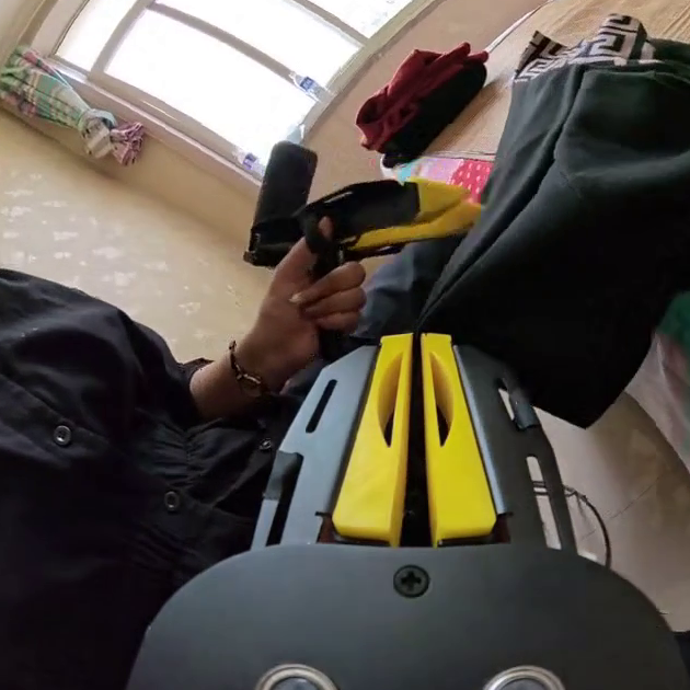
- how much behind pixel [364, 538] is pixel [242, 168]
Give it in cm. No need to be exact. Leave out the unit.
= 149
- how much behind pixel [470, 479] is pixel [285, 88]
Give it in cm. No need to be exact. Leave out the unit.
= 130
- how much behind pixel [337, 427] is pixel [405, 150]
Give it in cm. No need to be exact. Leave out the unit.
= 60
